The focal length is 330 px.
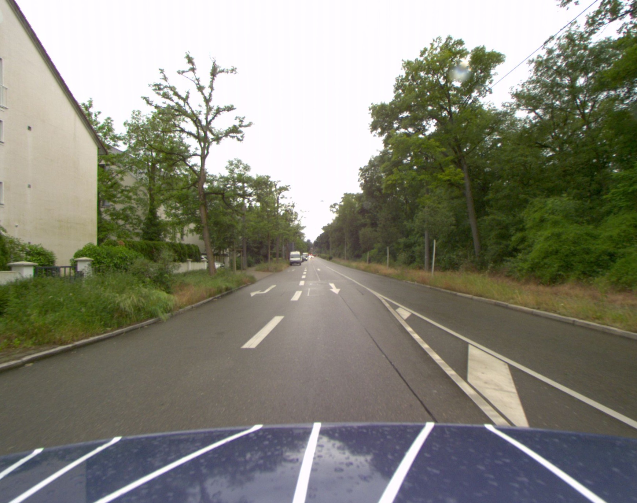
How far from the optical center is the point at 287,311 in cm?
995

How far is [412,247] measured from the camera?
42088mm

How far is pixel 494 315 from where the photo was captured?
9.44 meters

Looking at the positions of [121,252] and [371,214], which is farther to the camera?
[371,214]

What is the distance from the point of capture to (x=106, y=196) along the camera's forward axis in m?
26.6

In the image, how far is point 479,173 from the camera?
33.6 metres

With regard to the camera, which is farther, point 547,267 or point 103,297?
point 547,267

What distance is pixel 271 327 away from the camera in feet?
25.9

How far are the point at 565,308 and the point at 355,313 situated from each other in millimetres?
5444

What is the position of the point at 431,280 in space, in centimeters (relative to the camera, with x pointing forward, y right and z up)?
(1658, 566, -143)

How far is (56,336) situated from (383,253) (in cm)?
5214

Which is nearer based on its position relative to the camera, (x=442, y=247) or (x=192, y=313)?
(x=192, y=313)

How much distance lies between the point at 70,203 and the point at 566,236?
24.8 meters

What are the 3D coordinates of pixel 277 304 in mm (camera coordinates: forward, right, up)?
(11637, -1420, -1851)

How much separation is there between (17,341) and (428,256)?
29328mm

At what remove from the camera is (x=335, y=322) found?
26.6 feet

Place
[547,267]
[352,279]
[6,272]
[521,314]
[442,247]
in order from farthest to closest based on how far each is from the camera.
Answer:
1. [442,247]
2. [352,279]
3. [547,267]
4. [6,272]
5. [521,314]

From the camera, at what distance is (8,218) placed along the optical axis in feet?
47.7

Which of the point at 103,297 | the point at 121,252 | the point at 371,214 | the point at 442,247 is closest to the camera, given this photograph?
the point at 103,297

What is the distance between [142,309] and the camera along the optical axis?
26.6 ft

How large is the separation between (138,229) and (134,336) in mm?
23494

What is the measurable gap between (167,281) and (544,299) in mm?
11450

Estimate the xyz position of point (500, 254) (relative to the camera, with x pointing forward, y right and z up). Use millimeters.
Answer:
(21335, 11631, -199)
